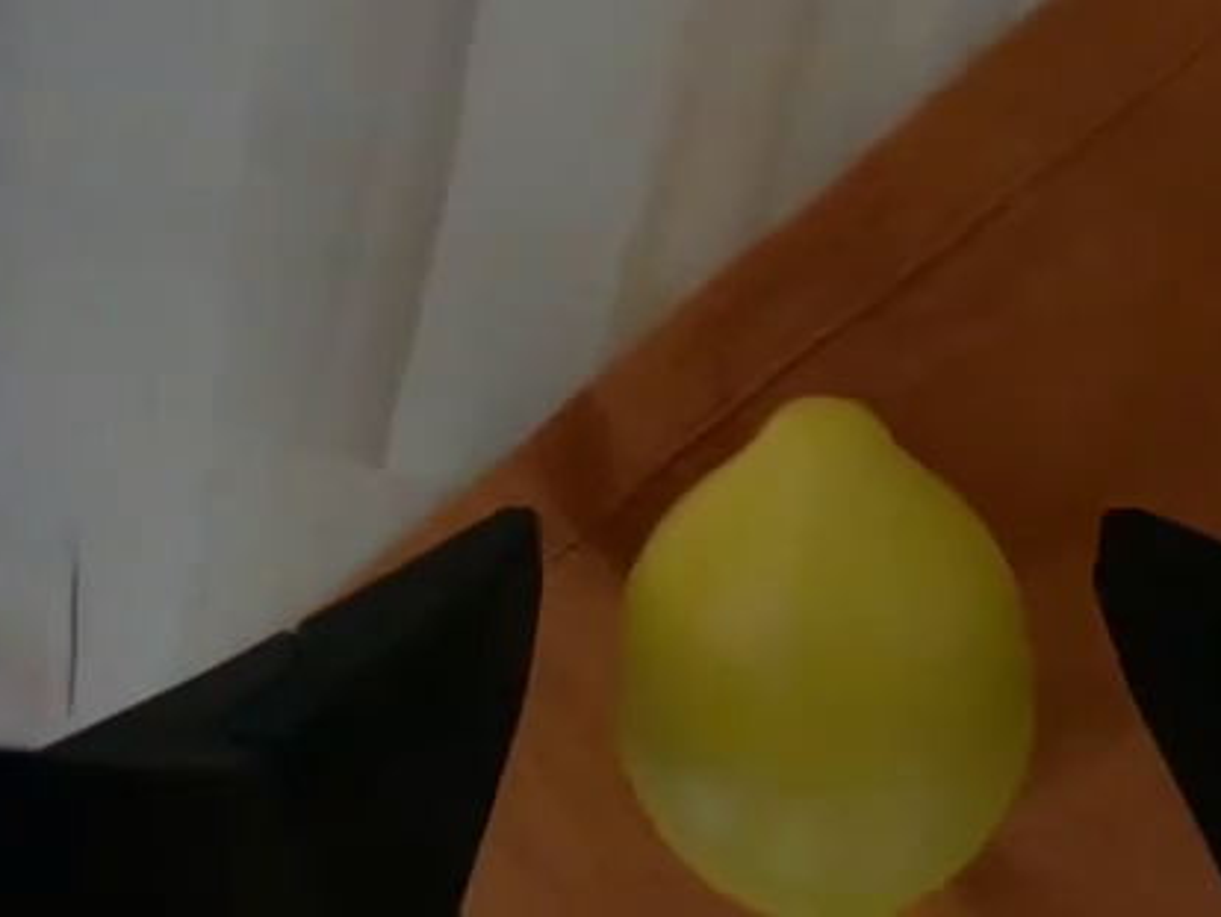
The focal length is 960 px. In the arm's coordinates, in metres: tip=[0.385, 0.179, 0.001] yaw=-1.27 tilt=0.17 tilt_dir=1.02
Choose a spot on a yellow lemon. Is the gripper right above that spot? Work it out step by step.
Yellow lemon: pixel (827, 700)
Where the gripper would land: (826, 562)
Gap right in the image ≈ 0.001 m
Gap up in the image ≈ -0.001 m
Image right, in the arm's axes = (cos(yaw), sin(yaw)) = (cos(-1.27), sin(-1.27)) = (0.296, -0.955)
Image up, in the arm's axes = (-sin(yaw), cos(yaw)) = (0.955, 0.296)
Move = gap right × image right + gap up × image up = 0.001 × (0.296, -0.955) + (-0.001) × (0.955, 0.296) = (-0.001, -0.001) m
New position = tip + move = (0.385, 0.179) + (-0.001, -0.001) = (0.384, 0.178) m
Length of the move = √((-0.001)² + (-0.001)²) = 0.001 m
Lined up (within 0.02 m)? 0.001 < 0.02, so yes
